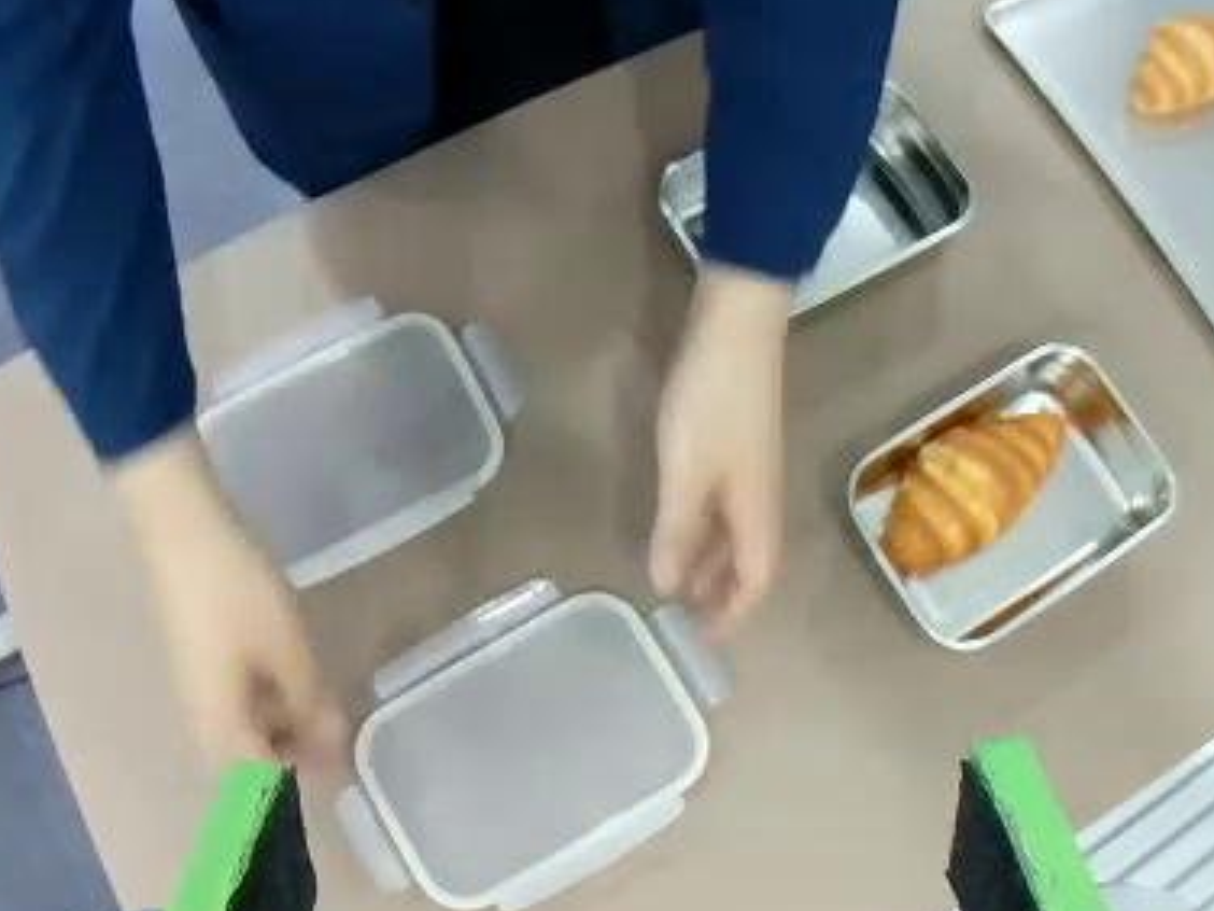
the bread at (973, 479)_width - 69 millimeters.
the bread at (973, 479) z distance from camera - 660 millimeters.
